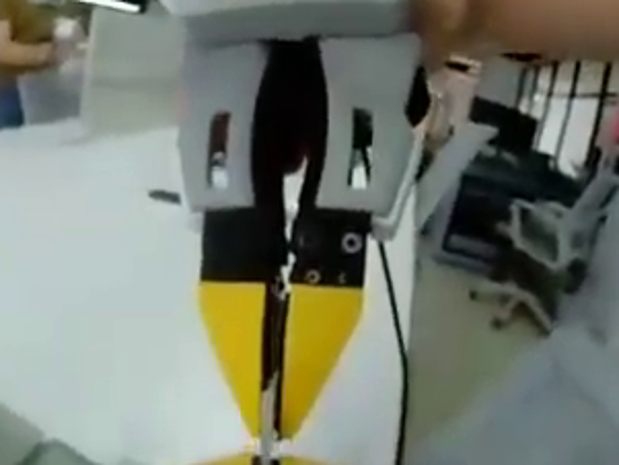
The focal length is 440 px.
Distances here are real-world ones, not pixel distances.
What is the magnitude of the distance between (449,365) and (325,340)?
198.8cm

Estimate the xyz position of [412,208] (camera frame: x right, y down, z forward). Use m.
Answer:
(0.257, -0.061, 1.071)

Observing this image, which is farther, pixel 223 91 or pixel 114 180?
pixel 114 180

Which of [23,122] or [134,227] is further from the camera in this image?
[23,122]

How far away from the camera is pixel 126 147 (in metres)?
1.07

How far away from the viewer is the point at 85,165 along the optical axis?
851 mm

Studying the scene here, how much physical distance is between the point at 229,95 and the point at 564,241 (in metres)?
2.53

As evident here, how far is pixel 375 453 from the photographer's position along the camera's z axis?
0.30m

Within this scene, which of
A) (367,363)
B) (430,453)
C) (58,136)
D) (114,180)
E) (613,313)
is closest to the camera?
(430,453)

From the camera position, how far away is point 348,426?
0.33 m

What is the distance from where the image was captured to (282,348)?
0.391 feet

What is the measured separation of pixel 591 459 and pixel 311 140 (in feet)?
0.69

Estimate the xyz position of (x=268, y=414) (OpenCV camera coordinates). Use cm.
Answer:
(-1.1, 5.2, 11.7)

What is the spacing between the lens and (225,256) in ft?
0.41

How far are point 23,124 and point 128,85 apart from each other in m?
0.44

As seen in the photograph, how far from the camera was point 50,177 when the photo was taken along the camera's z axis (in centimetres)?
73.3

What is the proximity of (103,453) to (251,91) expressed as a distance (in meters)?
0.24

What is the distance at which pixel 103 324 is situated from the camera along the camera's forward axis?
0.37 meters

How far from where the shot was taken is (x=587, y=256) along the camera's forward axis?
2.35 metres

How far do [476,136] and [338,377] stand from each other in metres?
0.86

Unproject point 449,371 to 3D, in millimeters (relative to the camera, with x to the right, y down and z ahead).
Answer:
(655, 620, 1865)

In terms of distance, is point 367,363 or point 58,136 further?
point 58,136

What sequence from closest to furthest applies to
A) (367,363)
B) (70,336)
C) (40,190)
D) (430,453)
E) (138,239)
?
(430,453)
(70,336)
(367,363)
(138,239)
(40,190)
